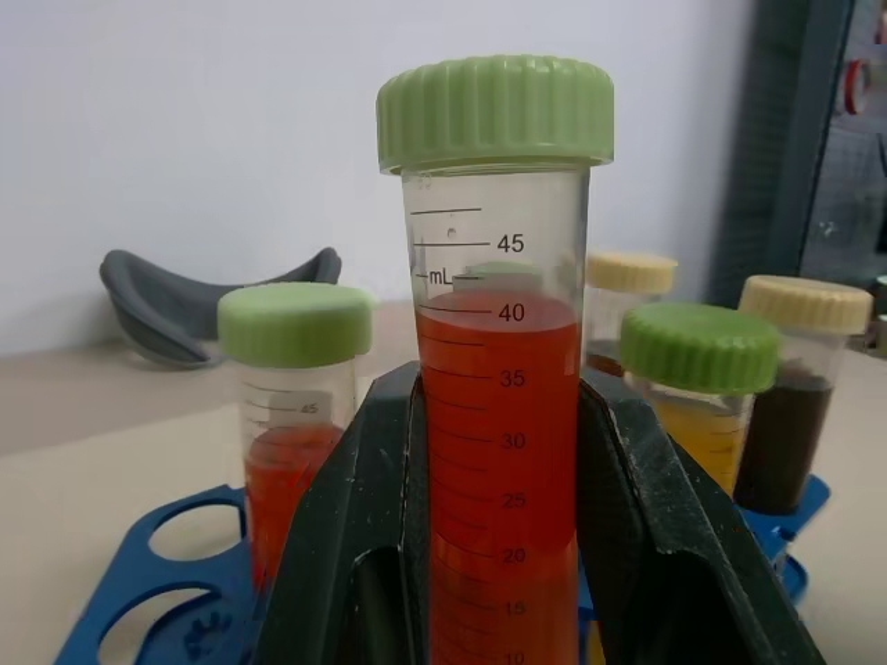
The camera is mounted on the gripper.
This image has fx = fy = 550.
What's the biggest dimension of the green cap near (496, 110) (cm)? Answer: 3.1 centimetres
